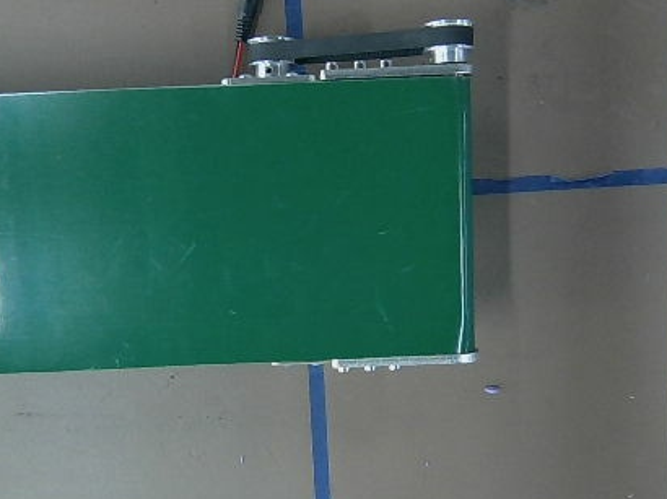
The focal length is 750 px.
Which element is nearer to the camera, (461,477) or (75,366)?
(75,366)

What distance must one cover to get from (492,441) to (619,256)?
14.7 centimetres

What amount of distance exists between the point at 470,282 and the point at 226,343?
0.137 meters

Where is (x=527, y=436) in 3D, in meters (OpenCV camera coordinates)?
(0.129, 0.125, 0.496)

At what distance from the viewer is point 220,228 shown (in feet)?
1.324

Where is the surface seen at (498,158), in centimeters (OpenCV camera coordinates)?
(10.4, -5.7, 47.6)

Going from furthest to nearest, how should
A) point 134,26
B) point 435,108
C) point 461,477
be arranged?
point 461,477
point 134,26
point 435,108

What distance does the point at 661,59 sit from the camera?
1.550 ft

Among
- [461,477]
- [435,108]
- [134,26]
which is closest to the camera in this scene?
[435,108]

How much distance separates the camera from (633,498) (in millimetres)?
503

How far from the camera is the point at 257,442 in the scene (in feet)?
1.612

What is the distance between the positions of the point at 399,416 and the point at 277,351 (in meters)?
0.125

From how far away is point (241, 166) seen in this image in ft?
1.316

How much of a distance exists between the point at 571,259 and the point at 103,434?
1.067 ft

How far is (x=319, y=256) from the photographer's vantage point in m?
0.406

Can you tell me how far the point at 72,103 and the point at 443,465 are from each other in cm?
32.1

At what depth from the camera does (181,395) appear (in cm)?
48.6

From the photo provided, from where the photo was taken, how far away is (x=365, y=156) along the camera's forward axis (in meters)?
0.401

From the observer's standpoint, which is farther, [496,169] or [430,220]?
[496,169]

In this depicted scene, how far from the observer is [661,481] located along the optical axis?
0.503 meters

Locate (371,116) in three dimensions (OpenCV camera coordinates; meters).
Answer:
(0.020, -0.070, 0.399)

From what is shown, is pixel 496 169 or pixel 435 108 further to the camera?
pixel 496 169
